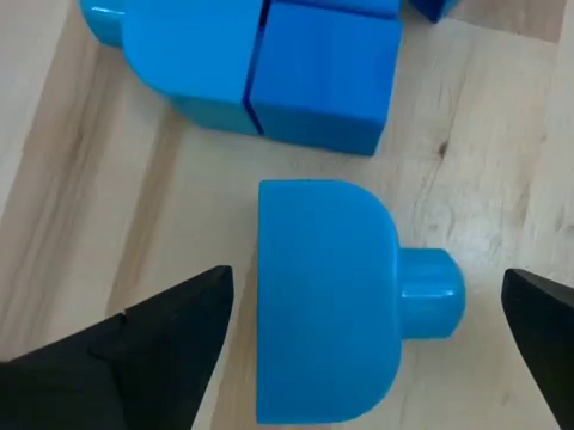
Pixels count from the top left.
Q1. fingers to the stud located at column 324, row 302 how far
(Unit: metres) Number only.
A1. 0.016

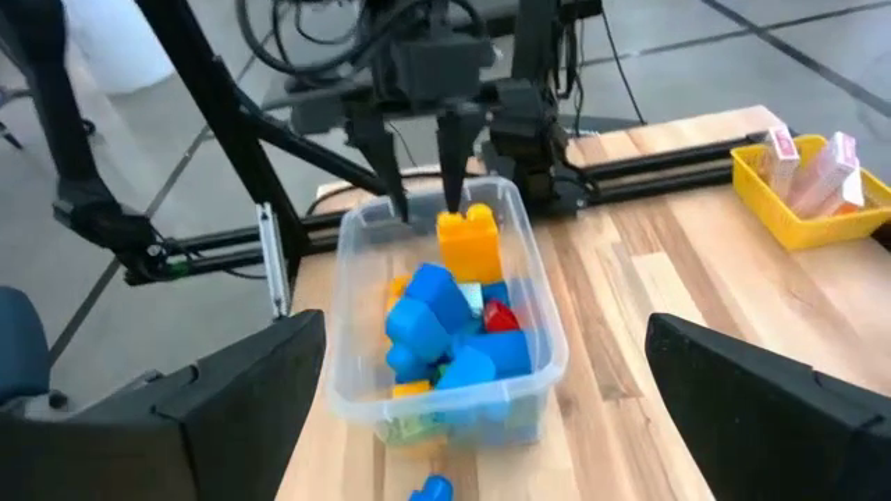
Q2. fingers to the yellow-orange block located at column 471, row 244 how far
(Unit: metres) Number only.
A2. 0.384

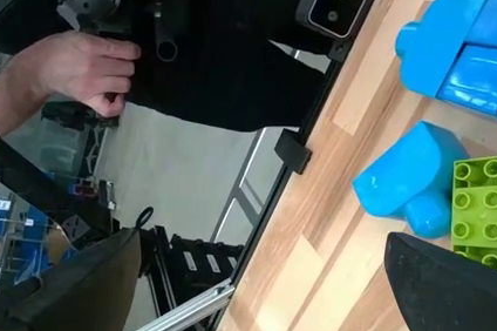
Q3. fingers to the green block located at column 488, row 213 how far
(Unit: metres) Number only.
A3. 0.151

